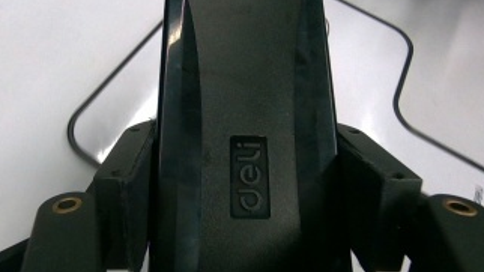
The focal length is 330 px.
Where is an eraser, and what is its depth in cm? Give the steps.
Position in the image: (242, 154)
Endpoints: (158, 141), (335, 141)
Size in pixels = 335 - 158 = 177 px
Real size ≈ 4.4 cm
Depth = focal length × real size / size in pixels = 330 × 4.4 / 177 = 8.2 cm
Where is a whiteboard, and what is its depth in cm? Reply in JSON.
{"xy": [359, 86], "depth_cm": 22.1}
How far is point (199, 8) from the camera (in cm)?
9.0
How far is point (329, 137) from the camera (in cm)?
8.1
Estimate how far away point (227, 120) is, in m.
0.081
